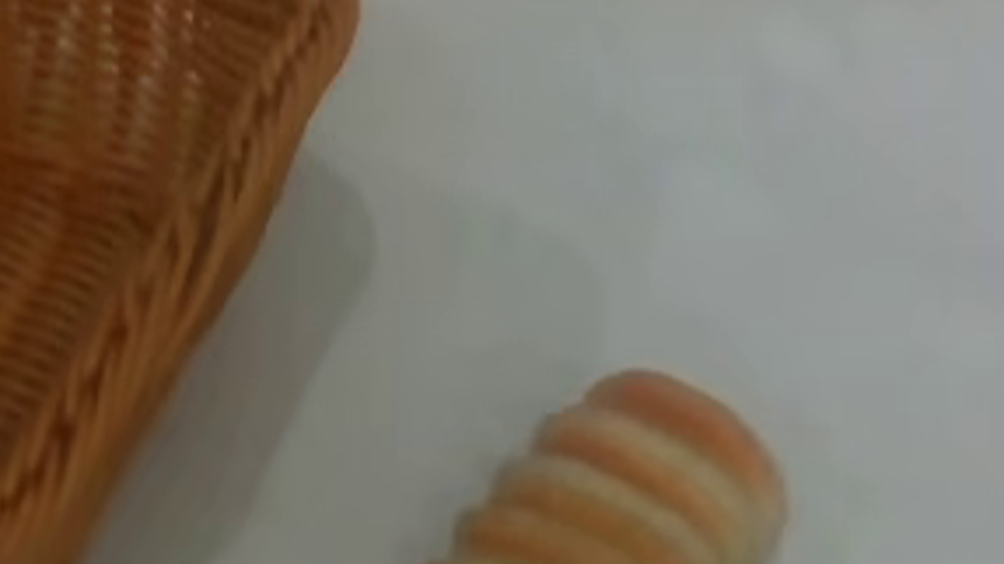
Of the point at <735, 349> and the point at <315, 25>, the point at <735, 349> is lower.
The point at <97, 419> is 9 cm above the tabletop.
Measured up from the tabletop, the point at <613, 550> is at 4 cm.
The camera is 45 cm above the tabletop.
